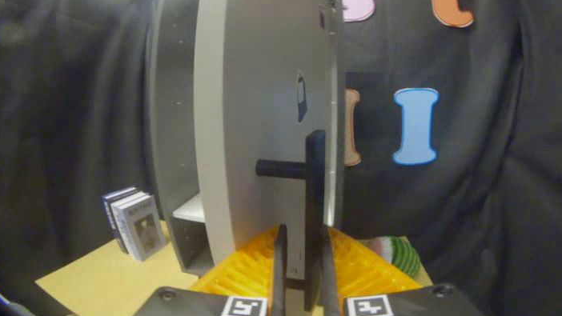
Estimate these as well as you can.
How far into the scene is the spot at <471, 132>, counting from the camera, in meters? 0.782 m.
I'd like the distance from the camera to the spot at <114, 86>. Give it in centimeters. 95.3 cm.
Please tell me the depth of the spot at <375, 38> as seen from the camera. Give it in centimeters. 81.7 cm.
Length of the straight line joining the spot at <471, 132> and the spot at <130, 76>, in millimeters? 1458 mm.
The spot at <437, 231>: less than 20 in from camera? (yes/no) No.
